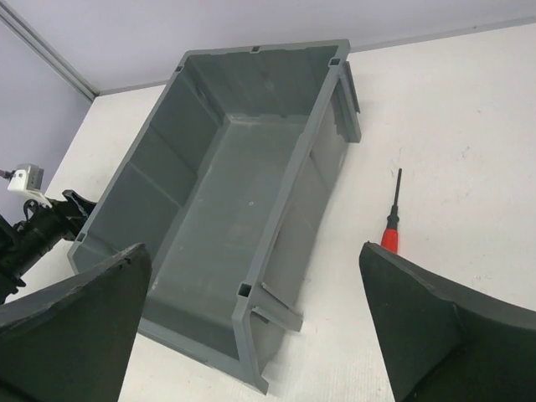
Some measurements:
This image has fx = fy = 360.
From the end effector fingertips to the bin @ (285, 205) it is 24.9 cm.
